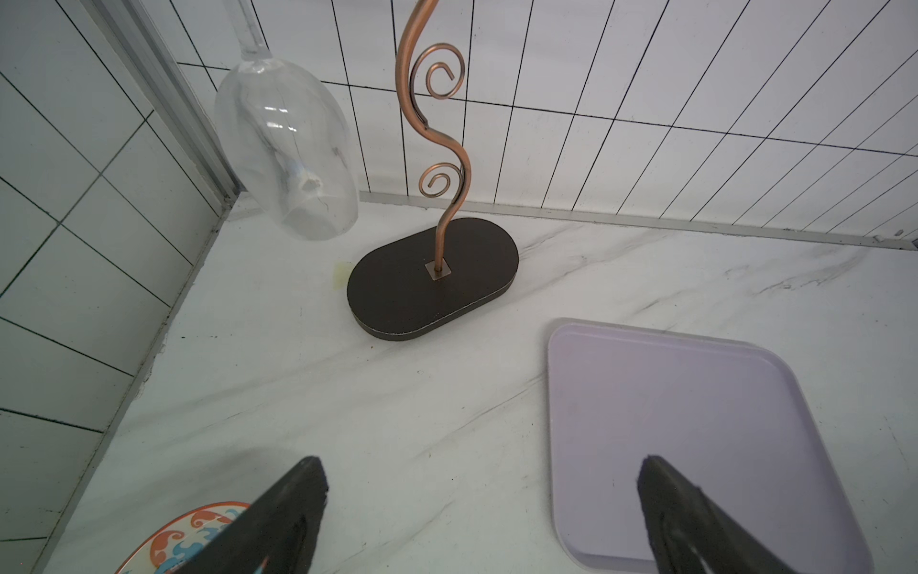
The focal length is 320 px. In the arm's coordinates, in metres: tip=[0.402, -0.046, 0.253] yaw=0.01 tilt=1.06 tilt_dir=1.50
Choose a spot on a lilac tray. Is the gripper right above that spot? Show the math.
Lilac tray: at (696, 401)
Where the gripper would land: (438, 503)
Offset right in the picture ≈ 0.280 m
Offset up in the picture ≈ 0.091 m
Picture right, in the arm's axes = (cos(yaw), sin(yaw)) = (cos(0.01), sin(0.01)) = (1.000, 0.010)
Picture up, in the arm's axes = (-sin(yaw), cos(yaw)) = (-0.010, 1.000)
Move = offset right × picture right + offset up × picture up = 0.280 × (1.000, 0.010) + 0.091 × (-0.010, 1.000) = (0.279, 0.094) m
Goal = tip + move = (0.402, -0.046) + (0.279, 0.094) = (0.681, 0.048) m
Distance to move = √(0.279² + 0.094²) = 0.294 m
Lined up (within 0.02 m)? 0.294 ≥ 0.02, so no
